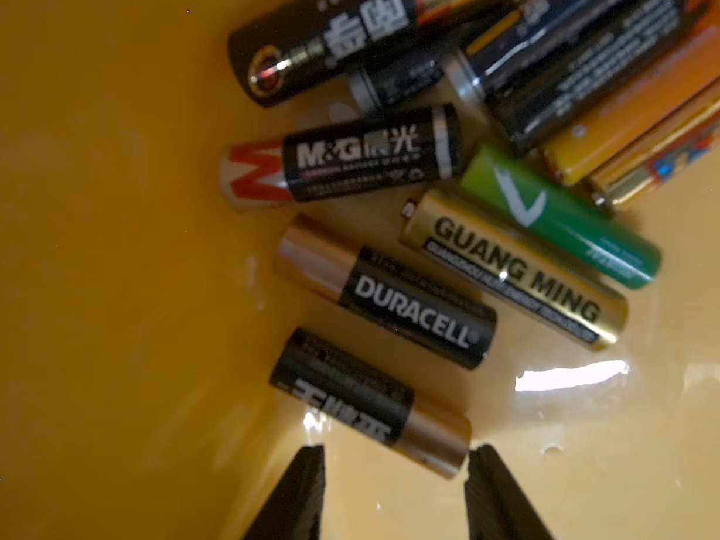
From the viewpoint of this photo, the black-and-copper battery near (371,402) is 3.6 in away.
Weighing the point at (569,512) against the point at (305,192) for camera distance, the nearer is the point at (305,192).
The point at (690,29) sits 2.3 in from the camera.
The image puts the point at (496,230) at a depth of 2.9 in.
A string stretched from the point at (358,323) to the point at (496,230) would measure 1.6 in.
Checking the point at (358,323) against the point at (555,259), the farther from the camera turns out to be the point at (358,323).
